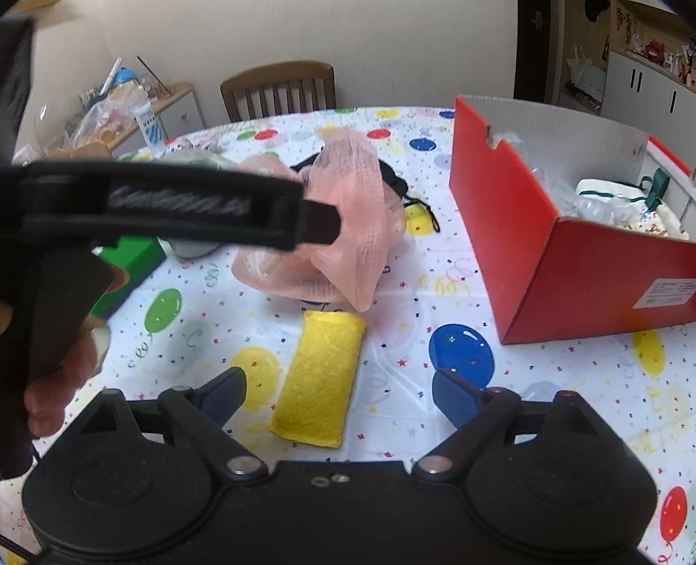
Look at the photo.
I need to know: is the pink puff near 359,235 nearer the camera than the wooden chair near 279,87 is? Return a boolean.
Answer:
True
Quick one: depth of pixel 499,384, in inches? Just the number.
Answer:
7.4
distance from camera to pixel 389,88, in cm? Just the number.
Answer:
104.0
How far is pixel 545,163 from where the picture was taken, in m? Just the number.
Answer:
0.289
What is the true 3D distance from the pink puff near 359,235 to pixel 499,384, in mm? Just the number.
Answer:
130
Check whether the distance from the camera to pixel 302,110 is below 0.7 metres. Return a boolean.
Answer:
False
